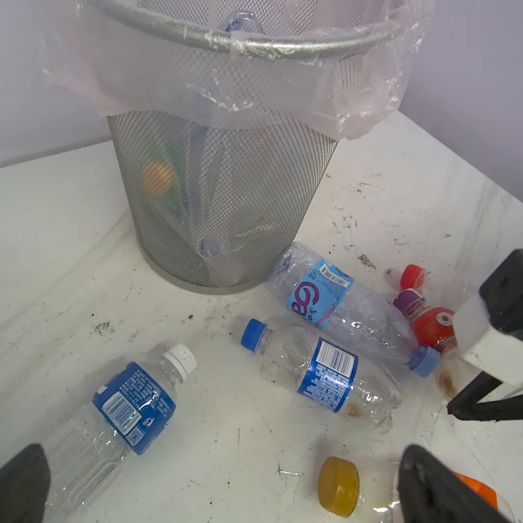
**Question:** The white-capped bottle at (126, 410) is not as close as the blue-capped bottle at (324, 376) to which side edge of the photo, right or left?
**Answer:** right

**Question:** In a left-right flipped copy of this picture, which side would the white-capped bottle at (126, 410) be on relative to the blue-capped bottle at (324, 376), left or right?
**Answer:** right

